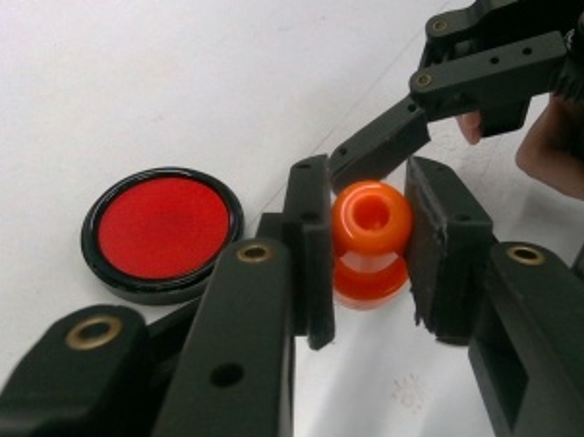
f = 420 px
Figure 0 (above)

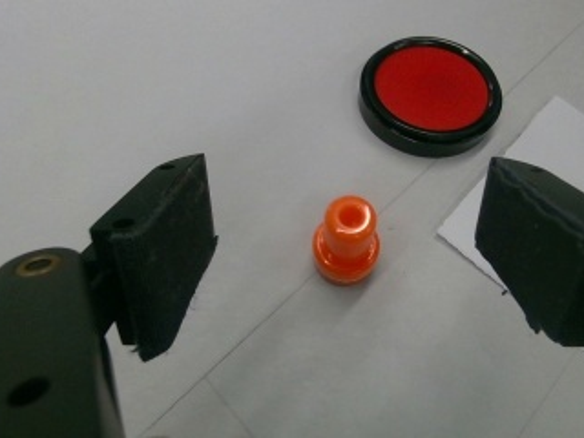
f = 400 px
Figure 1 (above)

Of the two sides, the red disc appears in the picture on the right.
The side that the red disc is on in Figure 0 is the left.
